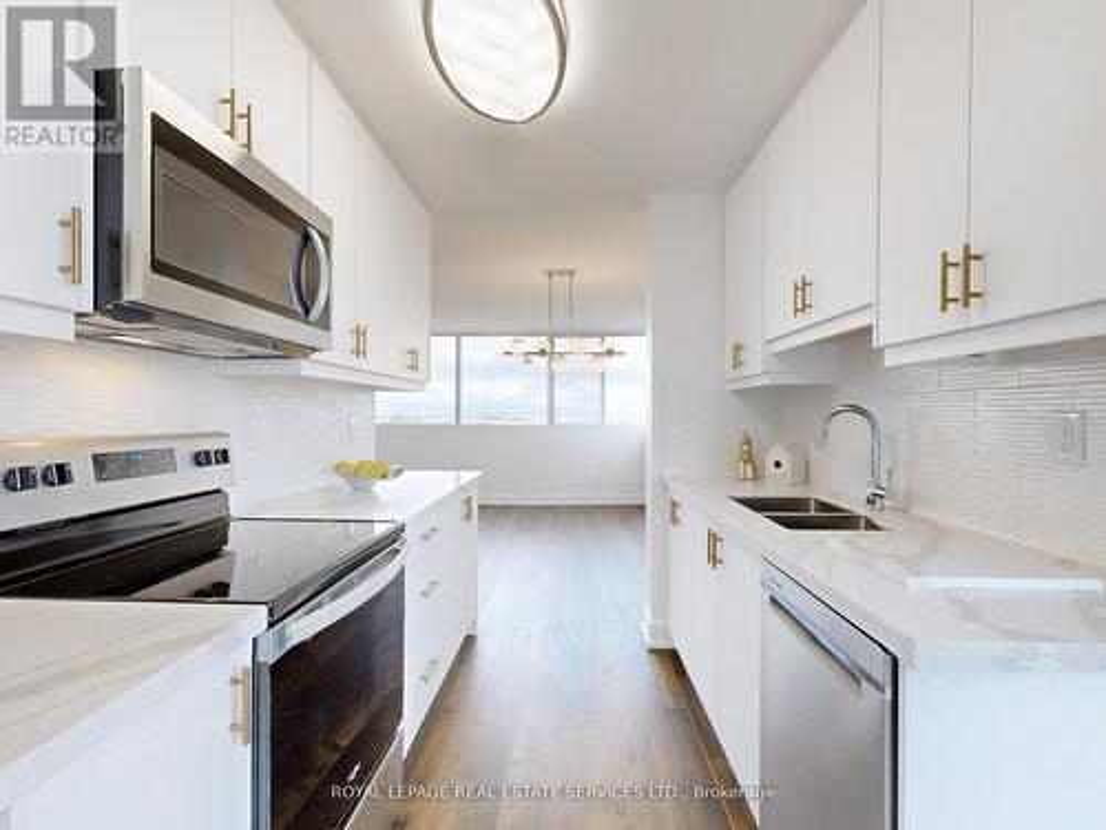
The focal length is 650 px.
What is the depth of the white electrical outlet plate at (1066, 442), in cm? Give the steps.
Endpoints: (1068, 411), (1068, 465)
Actual size ~ 11.5 cm
Apparent size = 465 - 411 = 54 px
Distance from the camera = focal length * actual size / apparent size = 650 * 11.5 / 54 = 138.4 cm
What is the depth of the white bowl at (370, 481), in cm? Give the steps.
Endpoints: (339, 477), (404, 469)
Actual size ~ 24.7 cm
Apparent size = sqrt((404 - 339)**2 + (477 - 469)**2) = 65 px
Distance from the camera = focal length * actual size / apparent size = 650 * 24.7 / 65 = 247.0 cm
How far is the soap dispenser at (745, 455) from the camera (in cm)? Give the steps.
Endpoints: (746, 431), (746, 481)
Actual size ~ 23.6 cm
Apparent size = 481 - 431 = 50 px
Distance from the camera = focal length * actual size / apparent size = 650 * 23.6 / 50 = 306.8 cm
